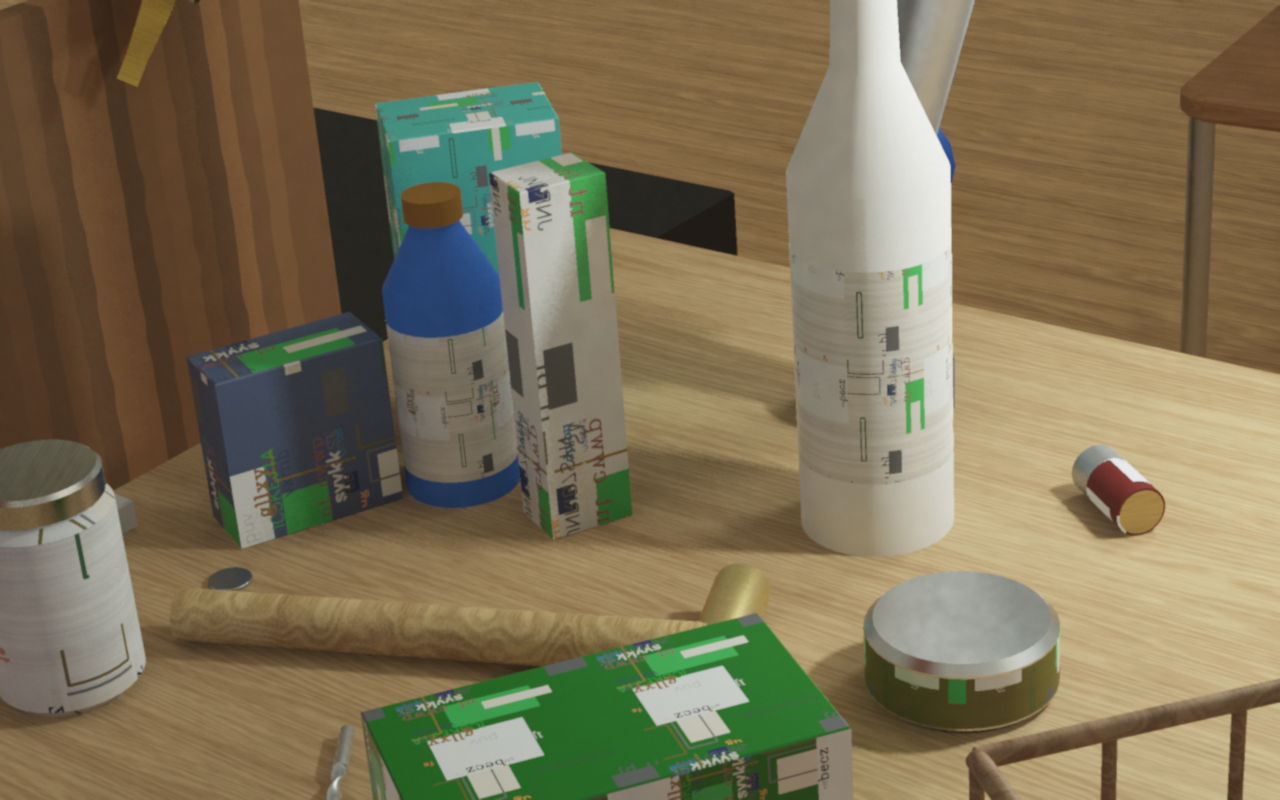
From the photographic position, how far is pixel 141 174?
157.6 centimetres

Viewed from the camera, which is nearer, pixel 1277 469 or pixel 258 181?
pixel 1277 469

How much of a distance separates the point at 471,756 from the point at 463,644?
0.169 m

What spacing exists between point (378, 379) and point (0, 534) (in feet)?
0.775

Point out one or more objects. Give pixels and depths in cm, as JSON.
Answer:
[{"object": "box", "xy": [296, 428], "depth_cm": 118.0}, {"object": "can", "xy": [962, 651], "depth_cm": 99.5}]

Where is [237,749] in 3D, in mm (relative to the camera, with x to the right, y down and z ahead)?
(-176, 153, 1029)

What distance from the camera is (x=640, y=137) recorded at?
12.396 feet

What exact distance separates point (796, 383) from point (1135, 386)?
9.73 inches

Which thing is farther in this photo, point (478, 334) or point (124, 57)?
point (124, 57)

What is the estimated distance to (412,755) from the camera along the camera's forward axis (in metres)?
0.902

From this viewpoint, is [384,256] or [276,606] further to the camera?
[384,256]

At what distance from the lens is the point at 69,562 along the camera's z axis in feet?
3.367

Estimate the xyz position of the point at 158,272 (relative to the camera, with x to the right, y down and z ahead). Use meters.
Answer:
(-0.330, -0.087, 1.608)

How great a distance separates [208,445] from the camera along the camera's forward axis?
1.192 meters

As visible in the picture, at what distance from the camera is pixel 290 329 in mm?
1203

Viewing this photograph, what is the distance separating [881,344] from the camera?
1091mm

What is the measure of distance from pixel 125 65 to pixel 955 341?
0.548 meters

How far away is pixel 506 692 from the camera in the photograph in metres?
0.938
